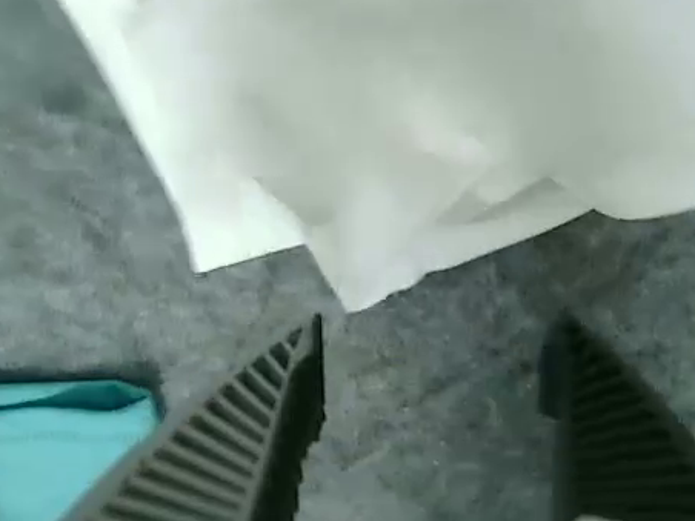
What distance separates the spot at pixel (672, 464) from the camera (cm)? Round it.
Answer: I'd estimate 9 cm.
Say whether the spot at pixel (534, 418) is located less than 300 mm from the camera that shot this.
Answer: yes
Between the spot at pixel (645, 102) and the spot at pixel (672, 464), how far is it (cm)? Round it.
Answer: approx 10 cm
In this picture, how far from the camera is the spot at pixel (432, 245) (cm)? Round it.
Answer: It's 18 cm away.
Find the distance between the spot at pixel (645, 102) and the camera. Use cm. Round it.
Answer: About 16 cm from the camera.
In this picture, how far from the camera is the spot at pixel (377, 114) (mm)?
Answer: About 162 mm.
